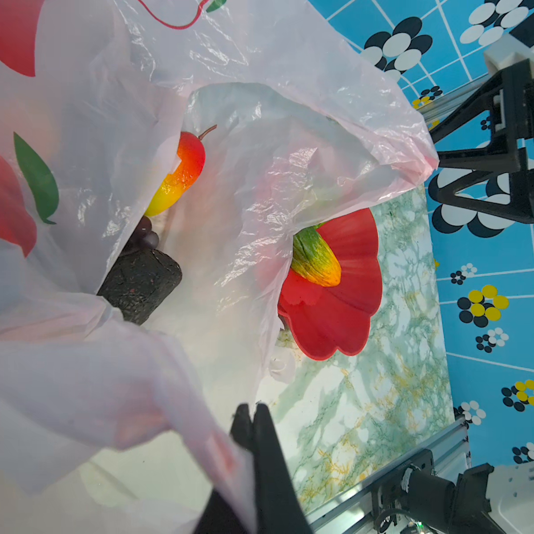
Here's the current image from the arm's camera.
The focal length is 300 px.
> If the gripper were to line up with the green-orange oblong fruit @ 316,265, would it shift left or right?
right
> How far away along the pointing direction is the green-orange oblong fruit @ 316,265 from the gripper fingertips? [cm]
25.3
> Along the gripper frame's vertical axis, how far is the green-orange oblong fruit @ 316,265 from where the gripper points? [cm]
down by 9.2
